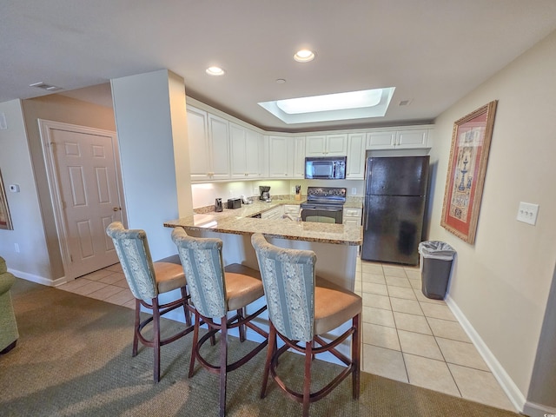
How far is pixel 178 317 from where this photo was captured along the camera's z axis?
2.26 m

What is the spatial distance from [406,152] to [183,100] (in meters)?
3.58

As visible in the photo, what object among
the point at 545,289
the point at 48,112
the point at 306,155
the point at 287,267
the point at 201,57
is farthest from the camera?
the point at 306,155

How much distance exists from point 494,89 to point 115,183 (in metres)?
4.70

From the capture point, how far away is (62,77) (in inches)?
79.5

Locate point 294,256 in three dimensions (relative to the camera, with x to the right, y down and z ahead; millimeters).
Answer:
(76, 215, 1016)

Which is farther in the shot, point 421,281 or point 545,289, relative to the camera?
point 421,281

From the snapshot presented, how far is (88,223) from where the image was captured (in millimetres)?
3258

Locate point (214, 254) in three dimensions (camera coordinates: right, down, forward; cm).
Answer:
(-34, 24, 122)

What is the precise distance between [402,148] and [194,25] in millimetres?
3472

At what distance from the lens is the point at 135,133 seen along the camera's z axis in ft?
6.82

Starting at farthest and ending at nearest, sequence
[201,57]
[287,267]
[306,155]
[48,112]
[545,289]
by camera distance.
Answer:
[306,155] > [48,112] > [201,57] > [545,289] > [287,267]

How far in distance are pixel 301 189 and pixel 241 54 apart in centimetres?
324

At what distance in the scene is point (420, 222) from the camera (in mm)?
3311

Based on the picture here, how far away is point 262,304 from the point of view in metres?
1.96

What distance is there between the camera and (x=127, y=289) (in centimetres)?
284

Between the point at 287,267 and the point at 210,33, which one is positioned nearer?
the point at 287,267

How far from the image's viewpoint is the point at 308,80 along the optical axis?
2.07 m

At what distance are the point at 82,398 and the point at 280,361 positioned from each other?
4.30ft

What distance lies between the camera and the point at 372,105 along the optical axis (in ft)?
11.3

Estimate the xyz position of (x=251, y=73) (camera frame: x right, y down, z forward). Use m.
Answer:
(-0.23, -1.15, 1.94)

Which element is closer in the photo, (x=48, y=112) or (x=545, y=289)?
(x=545, y=289)

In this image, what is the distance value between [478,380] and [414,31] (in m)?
2.36
